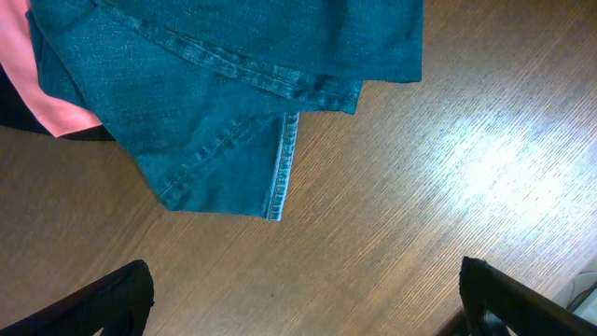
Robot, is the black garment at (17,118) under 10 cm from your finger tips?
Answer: no
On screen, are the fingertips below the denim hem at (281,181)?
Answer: yes
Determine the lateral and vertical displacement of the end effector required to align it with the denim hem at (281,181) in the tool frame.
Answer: left by 1.5 cm, then down by 6.0 cm
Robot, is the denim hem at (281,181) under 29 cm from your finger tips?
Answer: yes
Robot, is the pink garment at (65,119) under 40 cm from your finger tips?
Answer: yes
